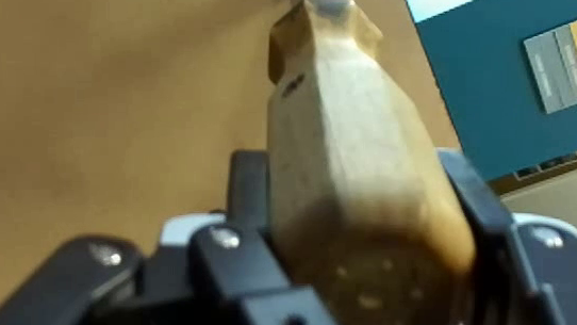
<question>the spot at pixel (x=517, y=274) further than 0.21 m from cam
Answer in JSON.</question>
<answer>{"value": false}</answer>
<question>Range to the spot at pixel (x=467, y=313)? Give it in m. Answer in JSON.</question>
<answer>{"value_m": 0.139}</answer>
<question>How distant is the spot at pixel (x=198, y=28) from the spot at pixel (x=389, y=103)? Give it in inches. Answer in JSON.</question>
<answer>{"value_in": 7.7}</answer>
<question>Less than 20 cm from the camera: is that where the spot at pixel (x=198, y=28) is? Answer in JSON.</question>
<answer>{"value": false}</answer>
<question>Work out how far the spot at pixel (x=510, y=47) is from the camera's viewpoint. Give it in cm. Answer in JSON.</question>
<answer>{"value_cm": 235.2}</answer>
